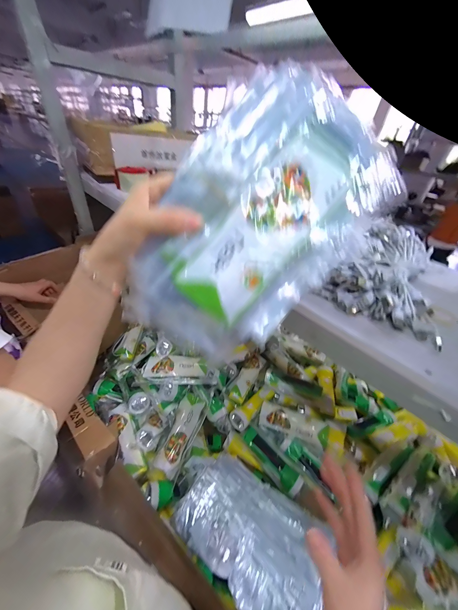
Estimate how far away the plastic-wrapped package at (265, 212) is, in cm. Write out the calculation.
Edge pixels: (345, 102), (132, 318)
Actual span ≈ 31.4 cm
Apparent span = √((345 - 132)² + (318 - 102)²) = 303 px
Focal length ≈ 230 px
Distance = focal length · actual span / apparent span = 230 · 31.4 / 303 = 23.8 cm
